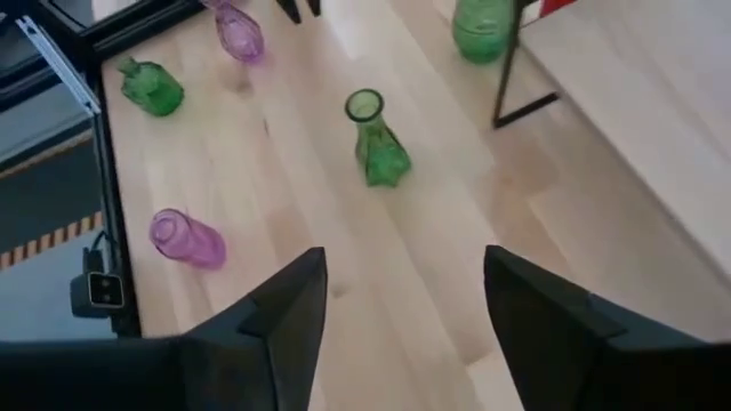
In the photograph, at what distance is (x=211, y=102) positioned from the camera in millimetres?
555

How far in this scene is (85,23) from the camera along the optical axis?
2.154 feet

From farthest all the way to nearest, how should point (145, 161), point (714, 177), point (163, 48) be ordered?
point (163, 48)
point (145, 161)
point (714, 177)

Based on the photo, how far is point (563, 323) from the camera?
66 mm

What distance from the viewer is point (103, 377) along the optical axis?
3.7cm

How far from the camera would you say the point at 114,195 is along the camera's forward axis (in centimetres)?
52.8

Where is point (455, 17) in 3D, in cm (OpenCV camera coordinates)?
(11.0, -22.6, 44.7)

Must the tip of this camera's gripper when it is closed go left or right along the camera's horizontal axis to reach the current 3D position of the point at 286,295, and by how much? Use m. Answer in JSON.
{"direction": "left", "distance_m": 0.026}

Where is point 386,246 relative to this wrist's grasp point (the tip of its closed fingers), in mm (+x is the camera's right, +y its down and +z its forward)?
(15, 30, 314)

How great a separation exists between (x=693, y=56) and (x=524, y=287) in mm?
312

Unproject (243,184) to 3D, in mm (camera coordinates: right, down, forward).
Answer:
(-160, -26, 492)

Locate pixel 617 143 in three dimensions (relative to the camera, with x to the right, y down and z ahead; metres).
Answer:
(0.180, -0.043, 0.261)

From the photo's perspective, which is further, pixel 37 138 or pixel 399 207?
pixel 37 138

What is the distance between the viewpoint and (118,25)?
0.65 meters

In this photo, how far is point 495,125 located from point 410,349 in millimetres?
274

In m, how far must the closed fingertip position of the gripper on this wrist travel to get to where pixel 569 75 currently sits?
0.26

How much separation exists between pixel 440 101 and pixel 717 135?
27.9 centimetres

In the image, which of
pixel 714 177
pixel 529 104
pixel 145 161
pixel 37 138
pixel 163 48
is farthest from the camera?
pixel 37 138

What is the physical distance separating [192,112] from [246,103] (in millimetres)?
88

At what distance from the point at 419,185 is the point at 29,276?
1892 mm

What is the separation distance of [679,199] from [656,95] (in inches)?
3.20

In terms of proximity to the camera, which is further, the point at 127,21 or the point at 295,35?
the point at 127,21

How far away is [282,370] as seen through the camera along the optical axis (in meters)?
0.07

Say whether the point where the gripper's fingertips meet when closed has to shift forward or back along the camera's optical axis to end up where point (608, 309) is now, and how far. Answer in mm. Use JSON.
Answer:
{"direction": "back", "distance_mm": 43}

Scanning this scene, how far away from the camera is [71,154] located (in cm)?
179.5

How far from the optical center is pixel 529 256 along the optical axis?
388mm

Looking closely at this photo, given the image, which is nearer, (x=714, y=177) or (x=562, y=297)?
(x=562, y=297)
